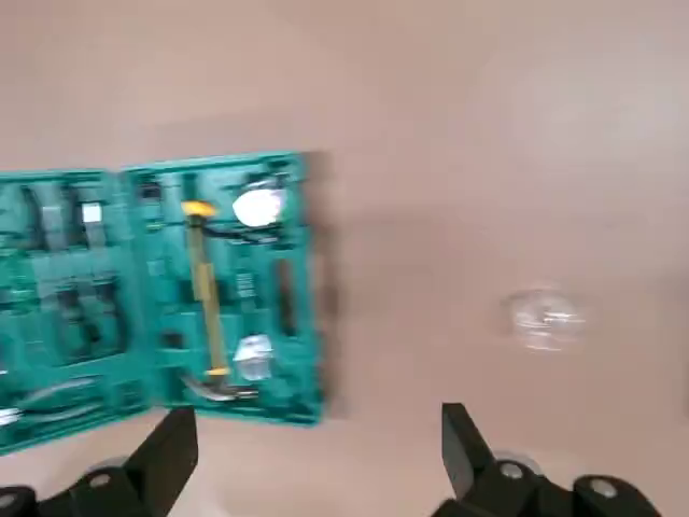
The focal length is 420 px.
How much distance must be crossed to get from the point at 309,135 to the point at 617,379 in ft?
1.487

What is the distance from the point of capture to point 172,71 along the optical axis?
53.7 centimetres

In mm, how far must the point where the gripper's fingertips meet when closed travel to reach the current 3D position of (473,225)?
366

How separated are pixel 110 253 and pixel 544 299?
54.3 centimetres

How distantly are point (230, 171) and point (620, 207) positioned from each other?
43.3 centimetres

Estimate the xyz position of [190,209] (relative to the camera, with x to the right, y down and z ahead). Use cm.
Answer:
(-19.5, -6.4, 52.0)

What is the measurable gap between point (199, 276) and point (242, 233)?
8.7cm

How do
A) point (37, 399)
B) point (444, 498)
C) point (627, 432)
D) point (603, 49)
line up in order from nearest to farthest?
point (603, 49) → point (627, 432) → point (37, 399) → point (444, 498)

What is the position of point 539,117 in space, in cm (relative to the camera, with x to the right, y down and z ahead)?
(20.3, -14.9, 43.4)

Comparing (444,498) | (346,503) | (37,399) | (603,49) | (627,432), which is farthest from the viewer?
(346,503)

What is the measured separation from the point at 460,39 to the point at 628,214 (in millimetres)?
255

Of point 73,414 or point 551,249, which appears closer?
point 551,249

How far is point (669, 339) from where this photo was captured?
1.453 feet

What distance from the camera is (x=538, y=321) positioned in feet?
1.561

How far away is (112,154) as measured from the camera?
1.931 feet

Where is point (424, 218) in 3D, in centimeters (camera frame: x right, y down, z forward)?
(9.2, -4.9, 48.7)

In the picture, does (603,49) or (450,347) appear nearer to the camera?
(603,49)

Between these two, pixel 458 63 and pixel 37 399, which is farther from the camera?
pixel 37 399

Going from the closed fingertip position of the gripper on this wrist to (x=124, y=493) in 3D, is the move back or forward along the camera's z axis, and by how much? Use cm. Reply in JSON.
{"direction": "back", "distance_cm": 6.5}

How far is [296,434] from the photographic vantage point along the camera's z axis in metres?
0.597

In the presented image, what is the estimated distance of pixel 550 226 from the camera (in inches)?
17.82

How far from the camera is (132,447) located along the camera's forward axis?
690mm

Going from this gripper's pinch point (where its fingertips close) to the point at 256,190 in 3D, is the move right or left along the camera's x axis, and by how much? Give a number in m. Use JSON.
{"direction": "left", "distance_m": 0.096}

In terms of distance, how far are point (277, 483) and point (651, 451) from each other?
0.491m

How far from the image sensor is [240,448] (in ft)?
2.068

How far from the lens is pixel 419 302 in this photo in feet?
1.672

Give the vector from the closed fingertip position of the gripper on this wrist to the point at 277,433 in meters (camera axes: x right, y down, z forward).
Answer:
(-0.092, 0.198, 0.450)
